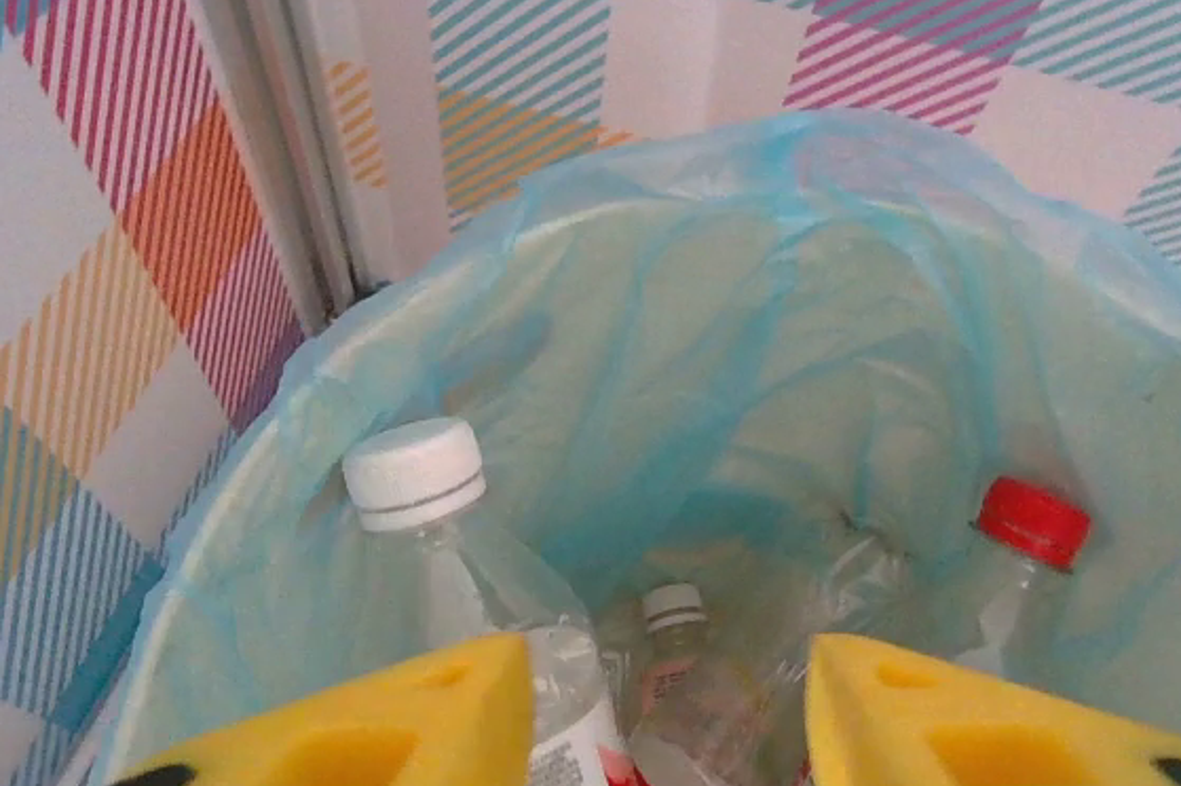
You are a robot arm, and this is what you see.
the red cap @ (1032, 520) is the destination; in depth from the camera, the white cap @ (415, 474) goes farther
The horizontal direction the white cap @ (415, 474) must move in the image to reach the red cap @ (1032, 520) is right.
